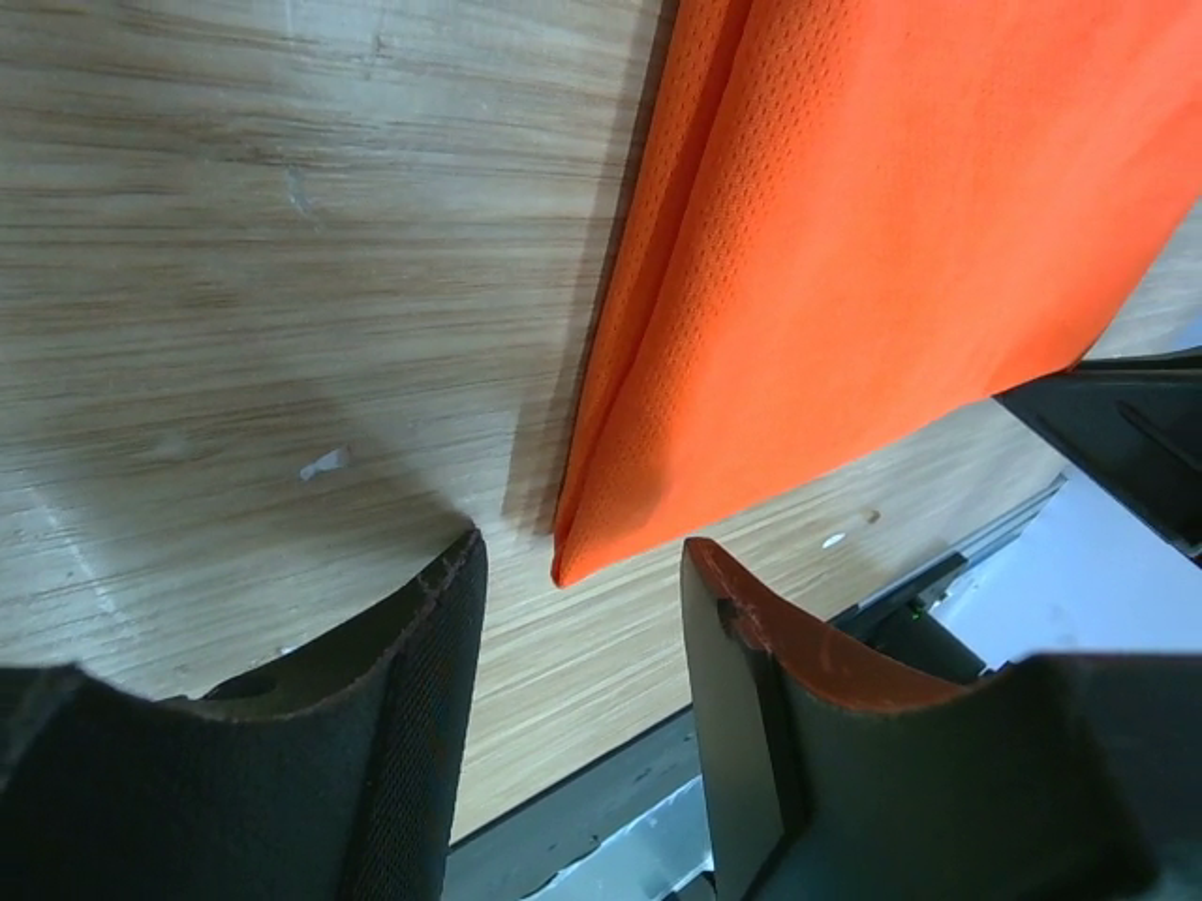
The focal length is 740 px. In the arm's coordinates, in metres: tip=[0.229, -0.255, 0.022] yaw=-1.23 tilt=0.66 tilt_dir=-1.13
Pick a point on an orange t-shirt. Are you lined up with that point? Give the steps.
Orange t-shirt: at (898, 207)
Spot straight below the gripper: (559, 516)
Gap right in the picture ~ 0.079 m
Gap up in the picture ~ 0.048 m
Picture right, in the arm's axes = (cos(yaw), sin(yaw)) = (cos(-1.23), sin(-1.23)) = (0.334, -0.942)
Picture up, in the arm's axes = (-sin(yaw), cos(yaw)) = (0.942, 0.334)
Move = gap right * picture right + gap up * picture up = 0.079 * (0.334, -0.942) + 0.048 * (0.942, 0.334) = (0.072, -0.058) m
New position = tip + move = (0.229, -0.255) + (0.072, -0.058) = (0.301, -0.313) m
Distance to move = sqrt(0.072**2 + (-0.058)**2) = 0.092 m
Lined up (within 0.02 m)? 0.092 >= 0.02, so no
